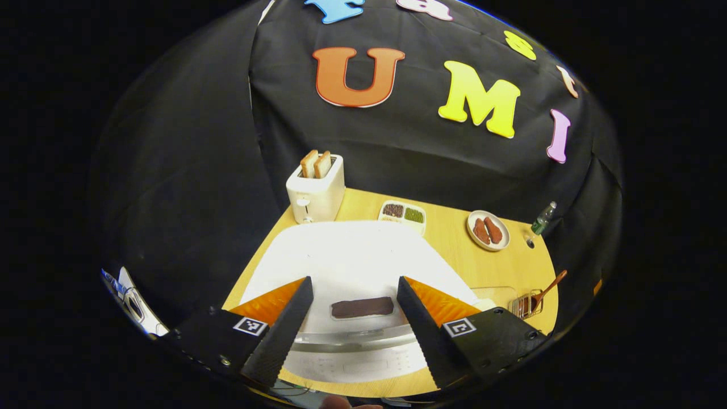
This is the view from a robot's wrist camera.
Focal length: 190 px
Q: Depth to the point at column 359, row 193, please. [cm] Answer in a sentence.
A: The camera sees the point at column 359, row 193 at a depth of 64.3 cm.
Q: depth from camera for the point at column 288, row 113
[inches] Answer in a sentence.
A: The point at column 288, row 113 lies at roughly 21.0 in from the camera.
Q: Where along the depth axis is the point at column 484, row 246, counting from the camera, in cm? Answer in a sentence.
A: The point at column 484, row 246 lies at roughly 45.9 cm from the camera.
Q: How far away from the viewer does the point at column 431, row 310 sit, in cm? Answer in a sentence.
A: Along the camera's viewing axis, the point at column 431, row 310 is 9.4 cm out.
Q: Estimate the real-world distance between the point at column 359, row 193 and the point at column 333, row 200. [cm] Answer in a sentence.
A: The straight-line distance between the point at column 359, row 193 and the point at column 333, row 200 is 18.0 cm.
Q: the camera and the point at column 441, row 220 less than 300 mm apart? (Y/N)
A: N
